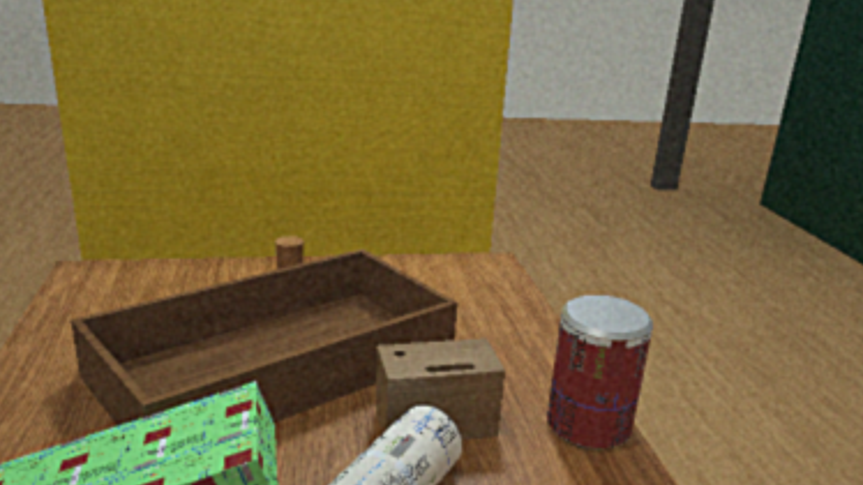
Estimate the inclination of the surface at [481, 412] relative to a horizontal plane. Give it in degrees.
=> 90 deg.
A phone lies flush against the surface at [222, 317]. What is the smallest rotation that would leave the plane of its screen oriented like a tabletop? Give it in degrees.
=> 90 deg.
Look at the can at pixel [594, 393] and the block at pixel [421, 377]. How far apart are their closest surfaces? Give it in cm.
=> 4.5cm.
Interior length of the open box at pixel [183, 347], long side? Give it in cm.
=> 28.3cm.
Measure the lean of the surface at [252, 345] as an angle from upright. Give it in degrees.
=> 90 deg.
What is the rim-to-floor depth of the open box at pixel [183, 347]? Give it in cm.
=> 5.1cm.
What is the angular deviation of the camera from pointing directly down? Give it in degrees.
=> 68 deg.
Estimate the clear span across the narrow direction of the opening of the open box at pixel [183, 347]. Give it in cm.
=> 14.5cm.
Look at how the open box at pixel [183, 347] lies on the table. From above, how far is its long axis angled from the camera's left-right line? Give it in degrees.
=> 39 deg.
